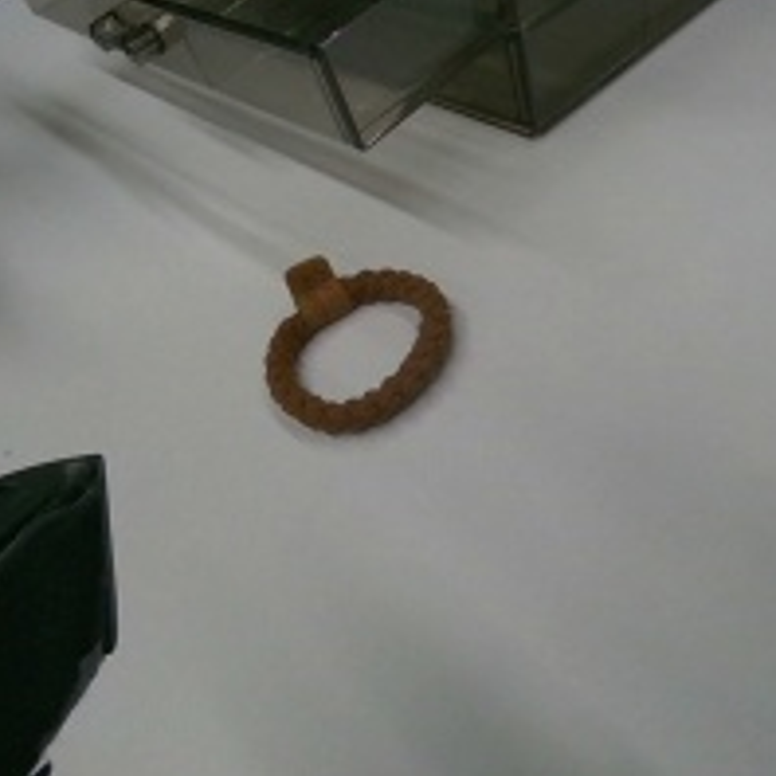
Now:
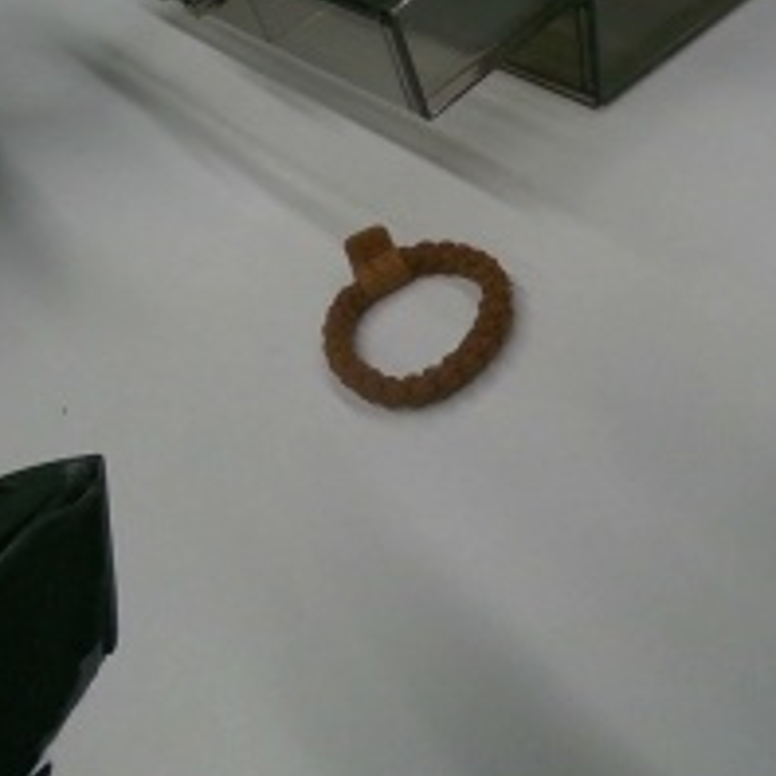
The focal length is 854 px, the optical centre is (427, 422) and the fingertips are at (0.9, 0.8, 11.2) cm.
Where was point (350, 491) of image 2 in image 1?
[294, 517]
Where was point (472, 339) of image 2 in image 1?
[411, 361]
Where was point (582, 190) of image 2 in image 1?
[520, 215]
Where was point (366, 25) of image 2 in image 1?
[296, 61]
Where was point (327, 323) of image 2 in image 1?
[269, 354]
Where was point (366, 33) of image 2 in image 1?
[297, 69]
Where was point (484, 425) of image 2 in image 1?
[428, 445]
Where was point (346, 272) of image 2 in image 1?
[288, 303]
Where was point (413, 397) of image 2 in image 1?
[355, 421]
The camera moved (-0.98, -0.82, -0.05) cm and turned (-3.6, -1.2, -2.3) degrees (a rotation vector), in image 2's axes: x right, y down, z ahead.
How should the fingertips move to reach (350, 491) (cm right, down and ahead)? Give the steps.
Match in image 1: (294, 517)
Lens distortion: small
With the camera's turn undone = (294, 517) rotated by (3.6, 1.2, 2.3) degrees = (310, 458)
Shift in x = 310 - 350 = -40 px
Pixels from centre = 310 - 427 = -117 px
Depth = (focal length * move right - pixels from centre * move ahead) / shift = (854 * (-0.98) - (-117) * (-0.05)) / (-40) = (-836.92 - 5.85) / (-40) = -842.77 / (-40) = 21.1 cm
Right of the camera = (x - centre x) * depth / focal length = (350 - 427) * 21.1 / 854 = -1.9 cm
Down from the camera = (y - centre y) * depth / focal length = (491 - 422) * 21.1 / 854 = 1.7 cm
Offset = (right, down, depth) - fingertips = (-1.9, 1.7, 21.1) - (0.9, 0.8, 11.2) = (-2.8, 0.9, 9.9) cm
If I closed now, would that point be between the fingertips? no
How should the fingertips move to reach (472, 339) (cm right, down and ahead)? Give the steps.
Match in image 1: (411, 361)
Lens distortion: small
With the camera's turn undone = (411, 361) rotated by (3.6, 1.2, 2.3) degrees = (432, 307)
Shift in x = 432 - 472 = -40 px
Pixels from centre = 432 - 427 = 5 px
Depth = (focal length * move right - pixels from centre * move ahead) / shift = (854 * (-0.98) - 5 * (-0.05)) / (-40) = (-836.92 - (-0.25)) / (-40) = -836.67 / (-40) = 20.9 cm
Right of the camera = (x - centre x) * depth / focal length = (472 - 427) * 20.9 / 854 = 1.1 cm
Down from the camera = (y - centre y) * depth / focal length = (339 - 422) * 20.9 / 854 = -2.0 cm
Offset = (right, down, depth) - fingertips = (1.1, -2.0, 20.9) - (0.9, 0.8, 11.2) = (0.2, -2.8, 9.7) cm
If I closed now, would that point be between the fingertips? no
